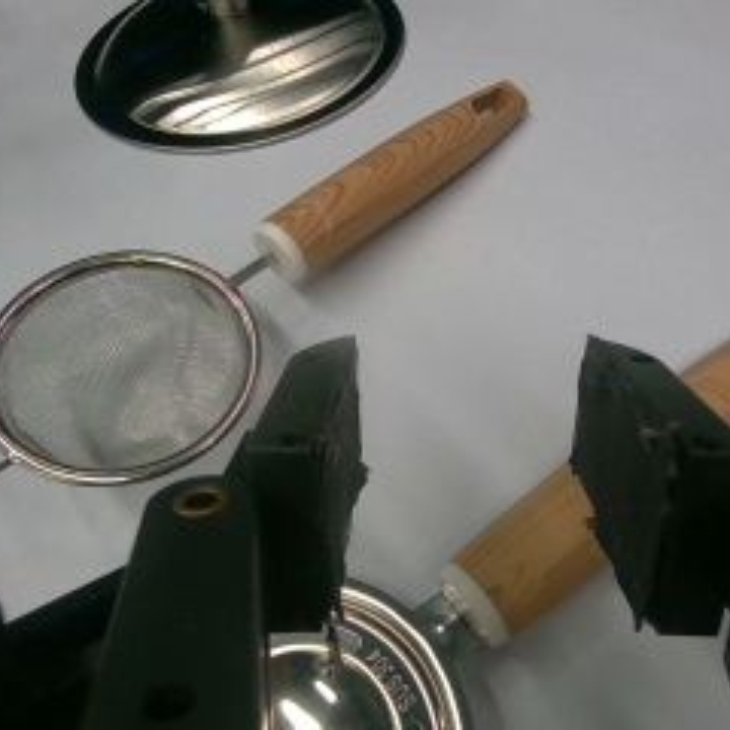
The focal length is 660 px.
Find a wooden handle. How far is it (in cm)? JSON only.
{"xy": [393, 168], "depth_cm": 20.8}
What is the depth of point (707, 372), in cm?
16.9
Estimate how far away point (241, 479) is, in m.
0.077
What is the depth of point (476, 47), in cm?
28.3
